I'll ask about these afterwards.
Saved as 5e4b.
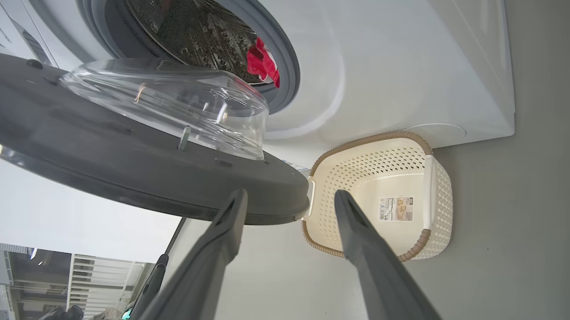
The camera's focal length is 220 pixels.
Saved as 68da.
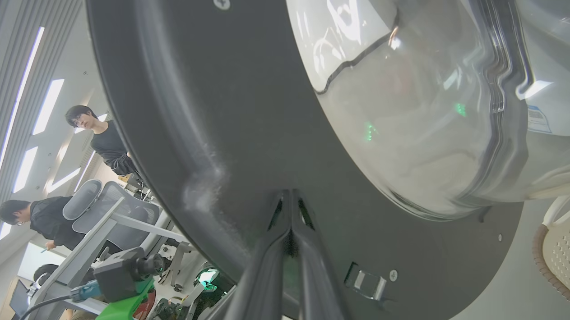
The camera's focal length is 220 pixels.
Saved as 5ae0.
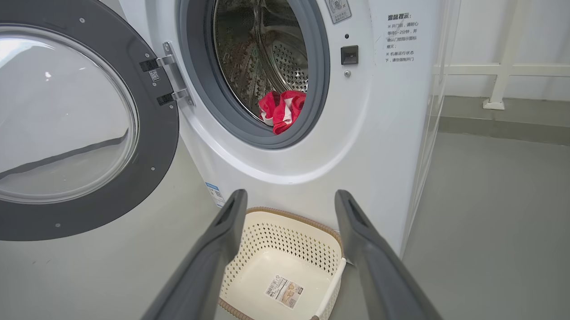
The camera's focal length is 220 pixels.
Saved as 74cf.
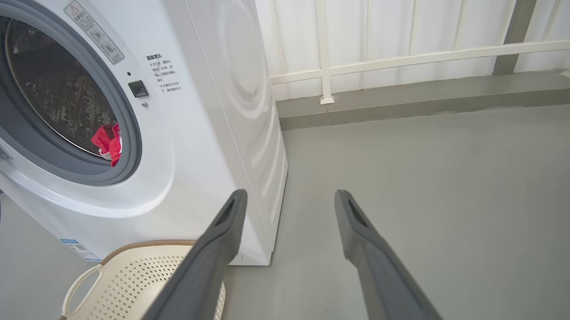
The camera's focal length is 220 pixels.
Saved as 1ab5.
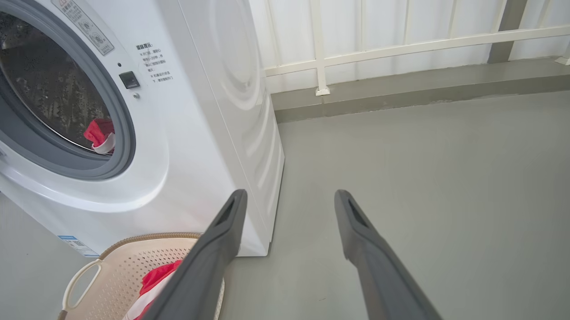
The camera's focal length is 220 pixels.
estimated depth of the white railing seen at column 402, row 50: 87.6 cm
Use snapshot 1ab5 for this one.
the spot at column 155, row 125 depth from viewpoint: 32.1 cm
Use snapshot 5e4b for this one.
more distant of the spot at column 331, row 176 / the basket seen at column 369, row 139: the spot at column 331, row 176
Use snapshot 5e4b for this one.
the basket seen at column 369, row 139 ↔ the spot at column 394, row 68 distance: 19.6 cm
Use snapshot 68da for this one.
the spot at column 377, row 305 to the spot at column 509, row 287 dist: 44.2 cm
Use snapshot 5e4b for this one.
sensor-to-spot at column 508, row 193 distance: 33.6 cm
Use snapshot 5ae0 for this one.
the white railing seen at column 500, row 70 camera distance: 69.6 cm
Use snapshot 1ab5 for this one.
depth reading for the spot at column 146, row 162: 37.1 cm
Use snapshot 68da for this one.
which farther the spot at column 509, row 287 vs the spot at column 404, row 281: the spot at column 509, row 287
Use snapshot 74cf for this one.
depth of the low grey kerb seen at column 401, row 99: 89.8 cm
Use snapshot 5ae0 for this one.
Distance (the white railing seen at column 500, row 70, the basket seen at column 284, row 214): 84.1 cm
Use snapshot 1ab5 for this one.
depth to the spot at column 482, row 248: 41.9 cm
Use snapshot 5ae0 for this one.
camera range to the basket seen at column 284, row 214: 49.4 cm
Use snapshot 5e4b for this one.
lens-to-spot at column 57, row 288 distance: 281.3 cm
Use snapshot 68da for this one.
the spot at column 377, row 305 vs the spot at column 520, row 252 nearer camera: the spot at column 377, row 305
